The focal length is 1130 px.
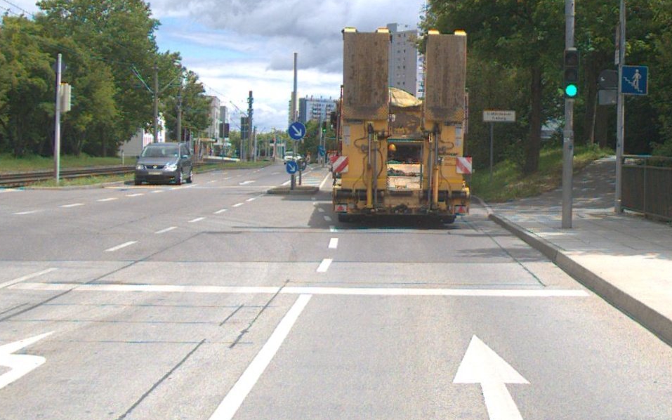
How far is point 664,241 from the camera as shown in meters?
16.9

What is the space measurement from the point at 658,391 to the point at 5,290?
297 inches

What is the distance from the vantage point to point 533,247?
17.3 m

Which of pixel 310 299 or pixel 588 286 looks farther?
pixel 588 286

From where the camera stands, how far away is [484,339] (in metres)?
9.26

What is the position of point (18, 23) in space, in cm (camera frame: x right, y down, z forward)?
(-1807, -1021, 6654)

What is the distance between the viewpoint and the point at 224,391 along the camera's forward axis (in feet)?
24.7

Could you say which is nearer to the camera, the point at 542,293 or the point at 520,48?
the point at 542,293

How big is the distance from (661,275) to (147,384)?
22.2ft

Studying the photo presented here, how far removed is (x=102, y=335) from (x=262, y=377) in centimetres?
235

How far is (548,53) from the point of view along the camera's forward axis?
108 feet

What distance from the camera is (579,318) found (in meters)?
10.4

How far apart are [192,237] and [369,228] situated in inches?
136

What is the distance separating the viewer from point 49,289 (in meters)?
12.4

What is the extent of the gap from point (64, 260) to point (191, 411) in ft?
29.6

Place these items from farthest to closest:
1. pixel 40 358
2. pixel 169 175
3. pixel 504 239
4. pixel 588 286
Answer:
pixel 169 175 > pixel 504 239 > pixel 588 286 > pixel 40 358

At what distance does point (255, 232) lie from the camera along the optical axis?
19.8 metres

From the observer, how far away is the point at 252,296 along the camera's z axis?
472 inches

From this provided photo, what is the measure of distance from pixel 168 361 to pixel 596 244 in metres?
9.39

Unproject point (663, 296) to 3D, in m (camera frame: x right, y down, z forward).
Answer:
(3.13, 0.79, 10.66)

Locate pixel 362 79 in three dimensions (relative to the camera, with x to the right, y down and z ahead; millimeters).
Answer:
(471, -2212, 20132)

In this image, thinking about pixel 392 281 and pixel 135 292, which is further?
pixel 392 281

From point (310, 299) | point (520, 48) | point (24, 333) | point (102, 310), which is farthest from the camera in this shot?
point (520, 48)
